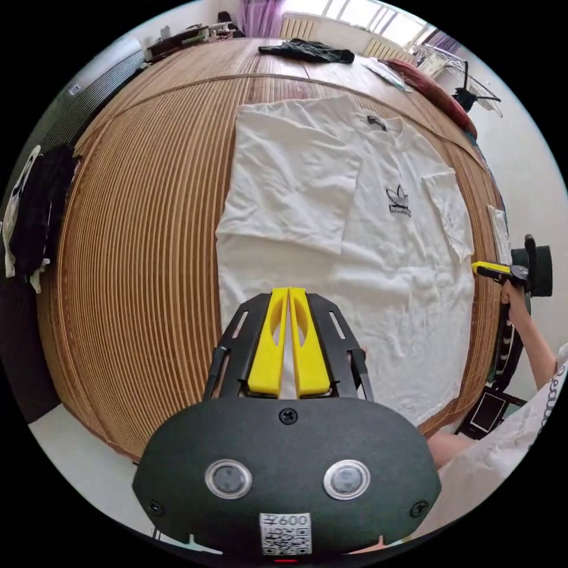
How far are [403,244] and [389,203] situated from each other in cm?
8.4

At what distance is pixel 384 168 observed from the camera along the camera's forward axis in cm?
26.8

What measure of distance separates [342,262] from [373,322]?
0.366 feet

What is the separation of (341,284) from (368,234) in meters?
0.105

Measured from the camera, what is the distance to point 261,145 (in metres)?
0.233

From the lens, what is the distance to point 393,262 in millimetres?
264

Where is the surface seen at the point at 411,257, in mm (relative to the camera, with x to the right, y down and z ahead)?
(244, -62, 269)

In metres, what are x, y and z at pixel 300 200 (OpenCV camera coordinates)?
(0.021, -0.140, 0.241)

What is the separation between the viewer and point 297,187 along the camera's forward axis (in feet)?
0.791

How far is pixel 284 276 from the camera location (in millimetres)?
238

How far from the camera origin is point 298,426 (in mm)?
43

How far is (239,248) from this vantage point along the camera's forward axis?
0.230m

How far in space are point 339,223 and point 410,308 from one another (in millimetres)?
205

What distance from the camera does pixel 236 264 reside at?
0.757 feet

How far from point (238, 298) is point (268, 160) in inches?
9.31

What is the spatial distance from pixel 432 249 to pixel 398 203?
12.4 cm

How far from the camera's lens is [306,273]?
24.2 cm

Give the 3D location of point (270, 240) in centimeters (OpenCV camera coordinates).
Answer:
(-2.4, -7.0, 23.6)
